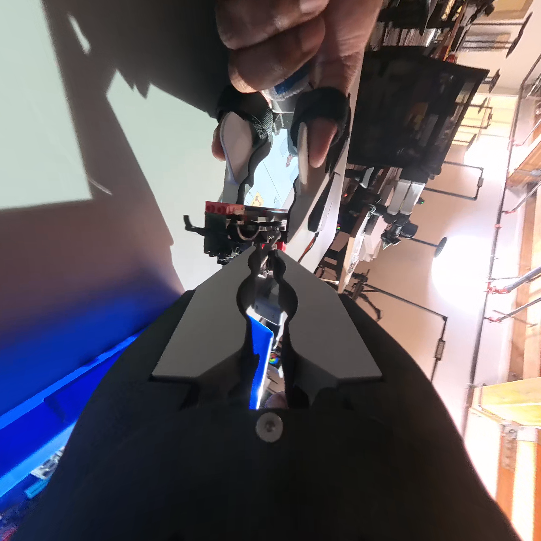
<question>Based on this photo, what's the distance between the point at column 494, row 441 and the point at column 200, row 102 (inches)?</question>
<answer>180.5 in</answer>
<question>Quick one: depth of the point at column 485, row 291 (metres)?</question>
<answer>3.775 m</answer>
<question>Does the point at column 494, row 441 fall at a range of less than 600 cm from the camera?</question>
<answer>yes</answer>
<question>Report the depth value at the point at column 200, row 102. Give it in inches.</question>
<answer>7.0 in</answer>
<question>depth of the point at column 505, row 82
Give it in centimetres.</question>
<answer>480.8 cm</answer>
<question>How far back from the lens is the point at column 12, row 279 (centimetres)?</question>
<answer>12.3 cm</answer>
